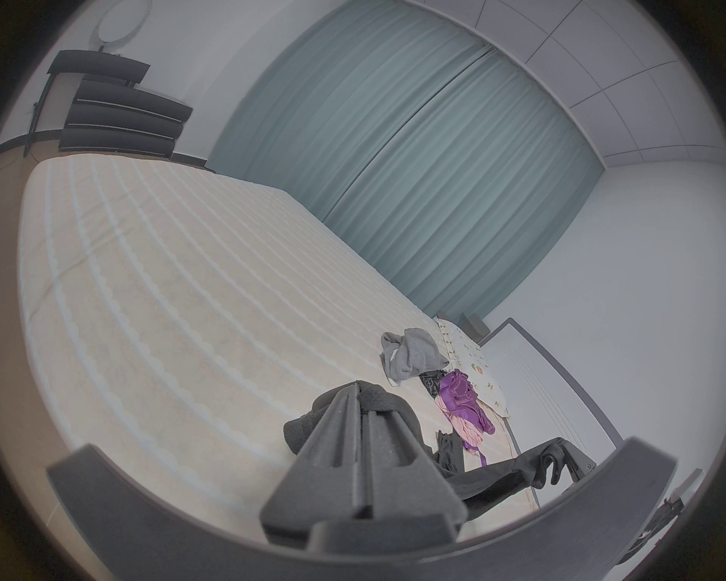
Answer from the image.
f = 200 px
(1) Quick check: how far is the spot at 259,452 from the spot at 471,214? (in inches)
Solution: 71.4 in
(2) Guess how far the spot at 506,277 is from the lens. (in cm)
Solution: 153.8 cm
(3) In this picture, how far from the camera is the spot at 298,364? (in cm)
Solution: 35.1 cm
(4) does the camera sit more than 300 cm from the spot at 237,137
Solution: no
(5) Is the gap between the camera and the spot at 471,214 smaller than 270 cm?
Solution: yes
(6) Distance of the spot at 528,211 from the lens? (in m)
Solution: 1.319 m
